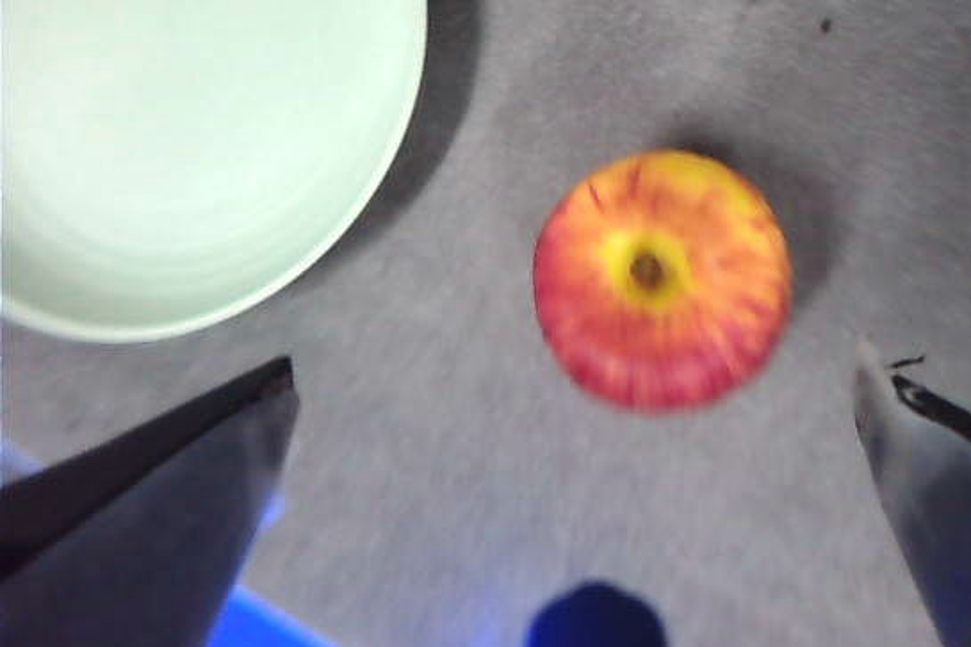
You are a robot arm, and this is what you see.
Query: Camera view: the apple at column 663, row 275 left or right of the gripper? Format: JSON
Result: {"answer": "right"}
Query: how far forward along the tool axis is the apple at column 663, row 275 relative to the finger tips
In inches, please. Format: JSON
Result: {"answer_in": 2.8}
